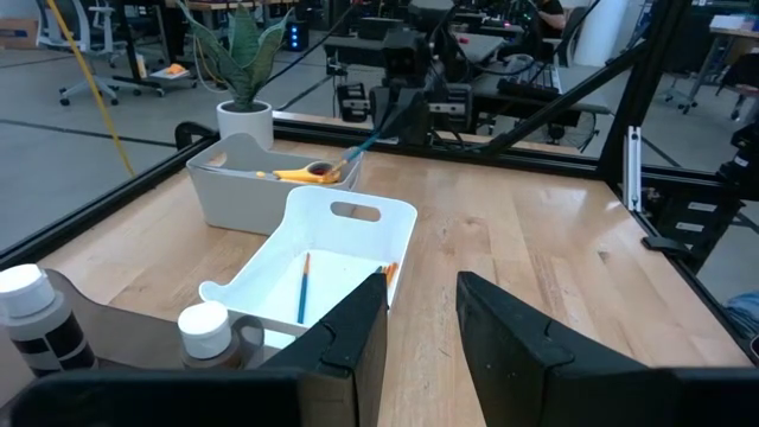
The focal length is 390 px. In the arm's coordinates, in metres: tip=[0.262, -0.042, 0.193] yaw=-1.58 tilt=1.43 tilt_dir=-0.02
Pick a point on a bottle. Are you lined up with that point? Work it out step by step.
Bottle: pixel (38, 319)
Going straight down, the gripper lands: below the picture
Gap right in the picture ≈ -0.220 m
Gap up in the picture ≈ 0.097 m
Picture right, in the arm's axes = (cos(yaw), sin(yaw)) = (cos(-1.58), sin(-1.58)) = (-0.009, -1.000)
Picture up, in the arm's axes = (-sin(yaw), cos(yaw)) = (1.000, -0.009)
Move = gap right × picture right + gap up × picture up = -0.220 × (-0.009, -1.000) + 0.097 × (1.000, -0.009) = (0.099, 0.219) m
Goal = tip + move = (0.262, -0.042) + (0.099, 0.219) = (0.361, 0.177) m
Length of the move = √(0.099² + 0.219²) = 0.240 m
Lined up (within 0.02 m)? 0.240 ≥ 0.02, so no
